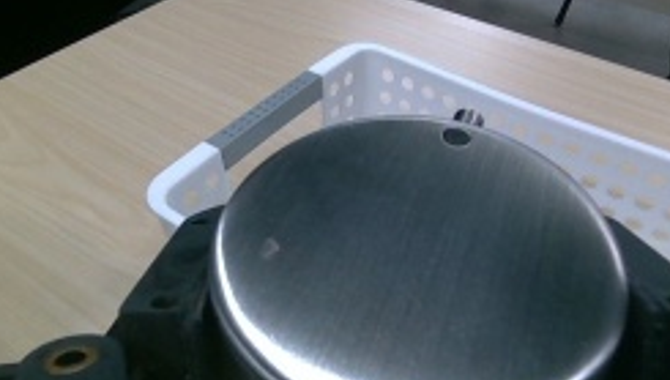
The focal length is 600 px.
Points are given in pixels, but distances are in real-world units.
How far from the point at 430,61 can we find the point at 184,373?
447 millimetres

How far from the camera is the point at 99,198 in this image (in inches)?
14.30

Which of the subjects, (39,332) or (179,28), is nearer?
(39,332)

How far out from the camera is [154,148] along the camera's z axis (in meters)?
0.399

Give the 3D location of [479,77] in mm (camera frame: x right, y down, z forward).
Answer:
(114, -88, 469)

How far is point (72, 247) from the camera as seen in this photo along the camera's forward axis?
33.3 centimetres

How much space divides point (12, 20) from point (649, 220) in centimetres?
100.9

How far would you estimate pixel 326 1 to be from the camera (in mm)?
563

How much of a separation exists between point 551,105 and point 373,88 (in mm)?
160

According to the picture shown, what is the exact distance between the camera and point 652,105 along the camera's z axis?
1.449 ft

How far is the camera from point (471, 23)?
533mm

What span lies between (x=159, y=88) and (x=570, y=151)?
29.8 cm

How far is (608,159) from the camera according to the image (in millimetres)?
292

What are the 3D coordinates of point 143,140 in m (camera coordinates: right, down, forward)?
(-0.129, -0.033, 0.405)

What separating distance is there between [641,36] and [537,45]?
162.1cm

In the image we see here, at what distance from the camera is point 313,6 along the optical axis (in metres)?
0.553

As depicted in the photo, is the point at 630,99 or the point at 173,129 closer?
the point at 173,129

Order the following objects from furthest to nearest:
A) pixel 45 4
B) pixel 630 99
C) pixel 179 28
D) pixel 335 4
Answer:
1. pixel 45 4
2. pixel 335 4
3. pixel 179 28
4. pixel 630 99

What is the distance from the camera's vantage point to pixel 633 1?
4.701ft

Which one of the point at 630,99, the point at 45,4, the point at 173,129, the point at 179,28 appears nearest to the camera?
the point at 173,129

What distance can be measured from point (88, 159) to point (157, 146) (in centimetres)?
4.4

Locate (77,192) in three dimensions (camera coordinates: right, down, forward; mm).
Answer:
(-158, 2, 367)
